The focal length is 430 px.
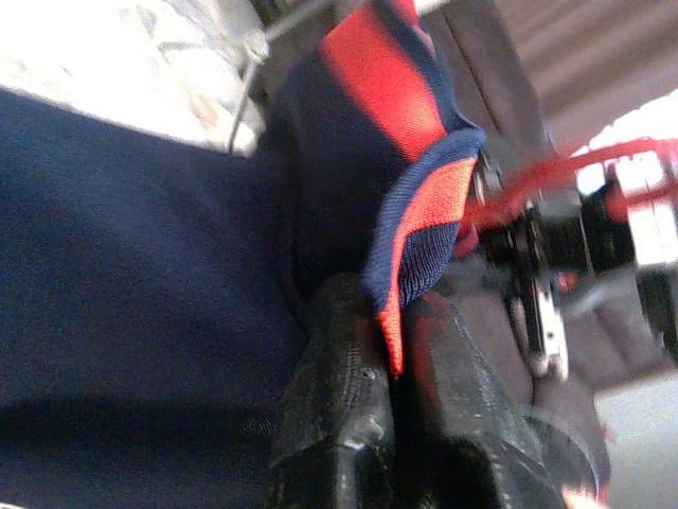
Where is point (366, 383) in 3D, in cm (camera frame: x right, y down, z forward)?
(0.3, 1.8, 5.9)

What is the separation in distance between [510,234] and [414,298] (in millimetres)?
199

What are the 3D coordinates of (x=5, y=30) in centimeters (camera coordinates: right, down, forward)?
(-66.9, -44.3, 85.2)

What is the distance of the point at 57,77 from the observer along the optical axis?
889 millimetres

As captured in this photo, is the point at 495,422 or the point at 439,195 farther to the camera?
the point at 439,195

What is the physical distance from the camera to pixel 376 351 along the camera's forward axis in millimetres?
65

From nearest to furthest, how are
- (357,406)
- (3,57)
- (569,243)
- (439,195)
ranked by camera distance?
1. (357,406)
2. (439,195)
3. (569,243)
4. (3,57)

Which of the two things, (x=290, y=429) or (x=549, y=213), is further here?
(x=549, y=213)

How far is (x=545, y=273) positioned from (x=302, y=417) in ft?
0.734

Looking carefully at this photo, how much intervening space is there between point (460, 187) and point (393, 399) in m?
0.045

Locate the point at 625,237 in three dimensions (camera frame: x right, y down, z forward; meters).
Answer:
(0.145, -0.008, 0.218)

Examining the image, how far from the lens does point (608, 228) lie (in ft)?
0.732

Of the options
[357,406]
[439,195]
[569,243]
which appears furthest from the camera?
[569,243]

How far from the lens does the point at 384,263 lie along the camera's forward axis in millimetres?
73

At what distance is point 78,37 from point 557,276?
3.712 ft

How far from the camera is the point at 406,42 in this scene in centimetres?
9.6

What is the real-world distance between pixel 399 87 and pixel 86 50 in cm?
113.2

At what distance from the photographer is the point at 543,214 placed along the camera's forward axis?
0.800 feet

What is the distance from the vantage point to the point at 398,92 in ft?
0.313

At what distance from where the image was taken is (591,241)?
229 mm

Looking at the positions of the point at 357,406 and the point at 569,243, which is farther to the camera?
the point at 569,243

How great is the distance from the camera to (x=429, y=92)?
94mm
